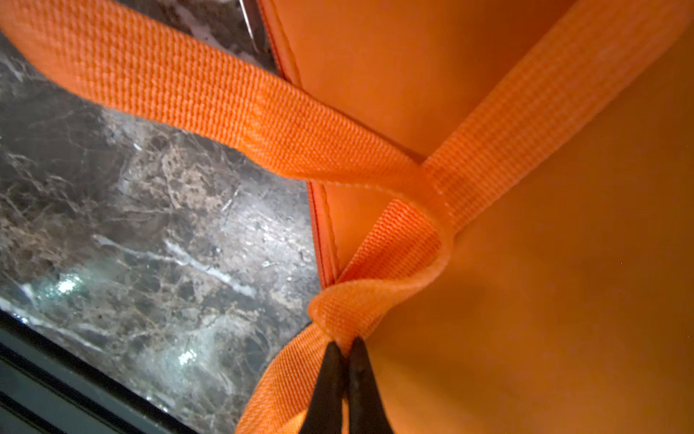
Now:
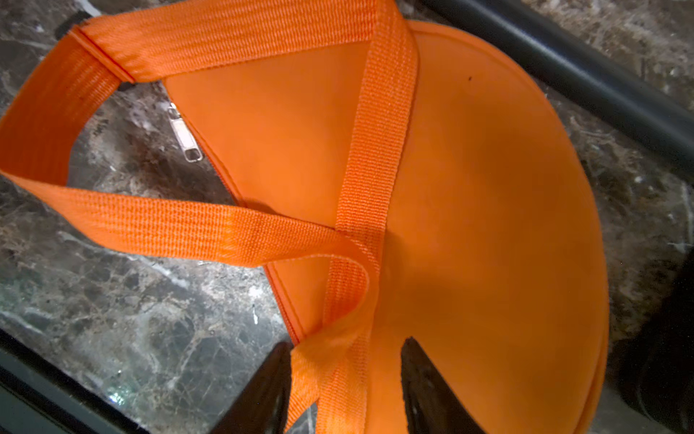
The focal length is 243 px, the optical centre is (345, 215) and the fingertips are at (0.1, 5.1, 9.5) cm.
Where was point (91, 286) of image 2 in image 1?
[142, 299]
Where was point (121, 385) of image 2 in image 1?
[195, 406]
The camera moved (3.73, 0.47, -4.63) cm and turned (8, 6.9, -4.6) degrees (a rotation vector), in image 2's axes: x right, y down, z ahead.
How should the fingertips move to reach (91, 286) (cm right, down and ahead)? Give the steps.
Same point in image 1: (142, 299)
Lens distortion: small
With the camera's turn undone = (142, 299) rotated by (-8, -6.9, 4.6) degrees = (62, 331)
Disparity in y = 331 - 286 = 45 px
Pixels from centre = 331 - 215 = 116 px
Depth = (focal length * move down - pixels from centre * move ahead) / disparity = (243 * 0.47 - 116 * (-4.63)) / 45 = (114.21 - (-537.08)) / 45 = 651.29 / 45 = 14.5 cm
Right of the camera: about -15.3 cm
Down from the camera: about 4.0 cm
From the fingertips = (right, down, depth) - fingertips = (-15.3, 4.0, 14.5) - (0.1, 5.1, 9.5) = (-15.4, -1.1, 5.0) cm
Would the fingertips close on that exact spot? no
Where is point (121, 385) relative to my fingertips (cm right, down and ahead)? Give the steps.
Same point in image 1: (195, 406)
Lens distortion: small
With the camera's turn undone = (195, 406) rotated by (-8, -6.9, 4.6) degrees = (104, 475)
Disparity in y = 475 - 385 = 90 px
Pixels from centre = 475 - 215 = 260 px
Depth = (focal length * move down - pixels from centre * move ahead) / disparity = (243 * 0.47 - 260 * (-4.63)) / 90 = (114.21 - (-1203.8)) / 90 = 1318.01 / 90 = 14.6 cm
Right of the camera: about -13.6 cm
Down from the camera: about 9.6 cm
From the fingertips = (right, down, depth) - fingertips = (-13.6, 9.6, 14.6) - (0.1, 5.1, 9.5) = (-13.7, 4.5, 5.1) cm
Would the fingertips close on that exact spot? no
